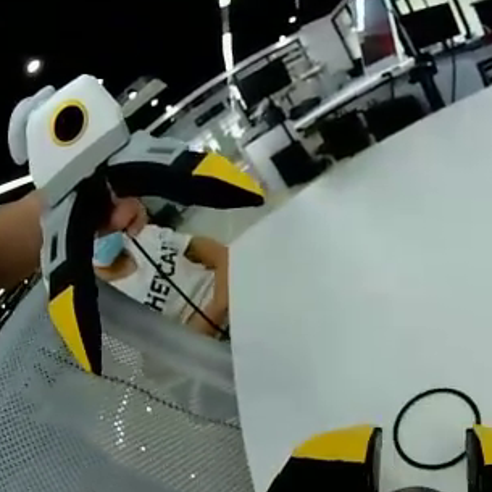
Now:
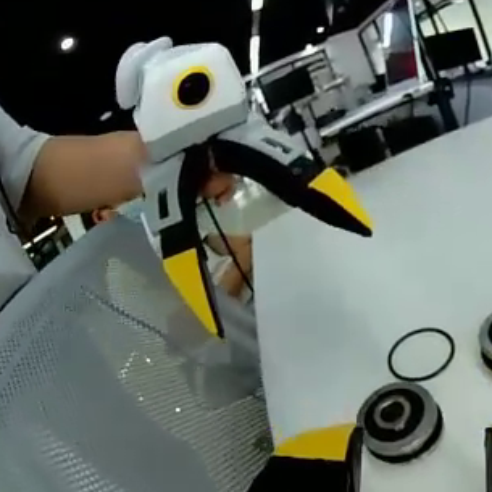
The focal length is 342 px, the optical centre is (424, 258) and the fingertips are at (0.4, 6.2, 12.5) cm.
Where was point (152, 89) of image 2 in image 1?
[34, 135]
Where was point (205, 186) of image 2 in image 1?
[111, 218]
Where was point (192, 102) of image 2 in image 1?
[71, 137]
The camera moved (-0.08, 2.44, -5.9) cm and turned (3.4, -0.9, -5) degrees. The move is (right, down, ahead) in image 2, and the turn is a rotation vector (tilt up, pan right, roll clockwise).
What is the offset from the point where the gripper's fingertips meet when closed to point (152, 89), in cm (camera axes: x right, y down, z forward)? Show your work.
In image 1: (34, 135)
Lens distortion: too large to triangulate
Estimated depth ≈ 13.2 cm
Right of the camera ≈ -15.7 cm
Down from the camera ≈ -9.8 cm
From the fingertips = (right, down, depth) − fingertips = (-15.7, -9.8, 13.2) − (0.4, 6.2, 12.5) = (-16.1, -16.0, 0.7) cm
Between the fingers? no
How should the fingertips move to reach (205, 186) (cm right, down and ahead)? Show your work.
In image 1: (111, 218)
Lens distortion: too large to triangulate
Estimated depth ≈ 21.8 cm
Right of the camera ≈ -16.7 cm
Down from the camera ≈ -5.5 cm
From the fingertips = (right, down, depth) − fingertips = (-16.7, -5.5, 21.8) − (0.4, 6.2, 12.5) = (-17.1, -11.7, 9.3) cm
Between the fingers? no
